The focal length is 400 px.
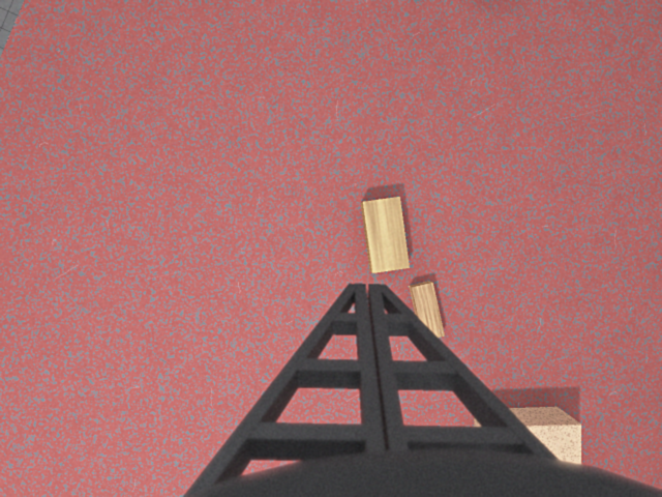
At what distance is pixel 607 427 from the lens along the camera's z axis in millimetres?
377

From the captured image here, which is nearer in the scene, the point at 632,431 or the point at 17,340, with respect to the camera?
the point at 17,340

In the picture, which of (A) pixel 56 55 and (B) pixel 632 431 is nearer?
(A) pixel 56 55

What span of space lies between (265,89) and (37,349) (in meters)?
0.309

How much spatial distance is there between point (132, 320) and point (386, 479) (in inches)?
14.95

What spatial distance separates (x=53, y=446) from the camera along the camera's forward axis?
14.10 inches

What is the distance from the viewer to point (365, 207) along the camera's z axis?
0.342 m

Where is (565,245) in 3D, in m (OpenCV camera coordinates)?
(0.218, -0.002, 0.369)

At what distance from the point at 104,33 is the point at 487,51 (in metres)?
0.341

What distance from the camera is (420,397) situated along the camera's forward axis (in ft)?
1.211

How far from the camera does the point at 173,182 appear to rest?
0.354 meters

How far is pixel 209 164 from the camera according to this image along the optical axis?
1.164 feet

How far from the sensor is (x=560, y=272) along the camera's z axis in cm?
37.0

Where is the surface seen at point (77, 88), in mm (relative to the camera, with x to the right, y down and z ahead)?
(-223, -140, 348)

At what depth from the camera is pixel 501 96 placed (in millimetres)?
362

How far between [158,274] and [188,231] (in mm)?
48
